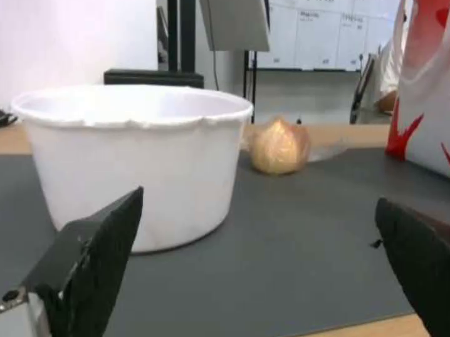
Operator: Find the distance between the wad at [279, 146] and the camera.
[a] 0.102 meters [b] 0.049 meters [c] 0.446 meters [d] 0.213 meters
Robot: c
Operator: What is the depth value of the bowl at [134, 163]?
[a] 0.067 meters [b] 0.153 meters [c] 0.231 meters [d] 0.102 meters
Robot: c
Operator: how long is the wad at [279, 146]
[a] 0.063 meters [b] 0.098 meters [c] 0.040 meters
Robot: b
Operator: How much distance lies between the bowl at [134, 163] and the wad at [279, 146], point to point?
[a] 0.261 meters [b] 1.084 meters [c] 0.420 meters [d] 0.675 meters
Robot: a
